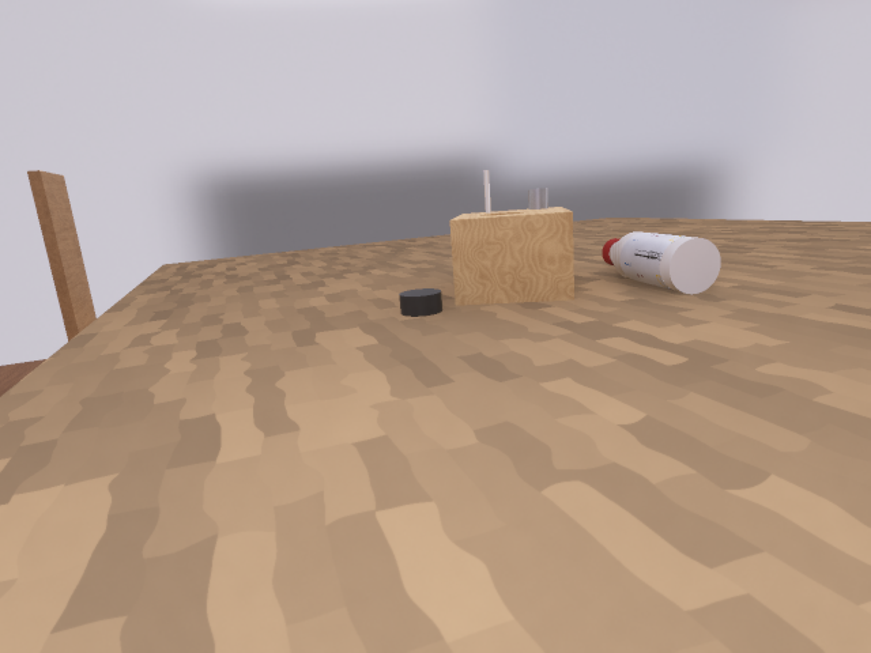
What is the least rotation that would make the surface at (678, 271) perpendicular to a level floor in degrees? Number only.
0

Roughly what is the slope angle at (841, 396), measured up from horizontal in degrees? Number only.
0

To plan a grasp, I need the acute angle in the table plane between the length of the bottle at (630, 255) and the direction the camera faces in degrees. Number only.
9

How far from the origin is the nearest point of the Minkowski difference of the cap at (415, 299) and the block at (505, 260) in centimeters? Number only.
1.7

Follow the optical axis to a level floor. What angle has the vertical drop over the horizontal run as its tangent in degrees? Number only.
14

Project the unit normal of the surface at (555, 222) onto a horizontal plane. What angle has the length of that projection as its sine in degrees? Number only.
90

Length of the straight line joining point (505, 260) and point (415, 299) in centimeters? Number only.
9.1

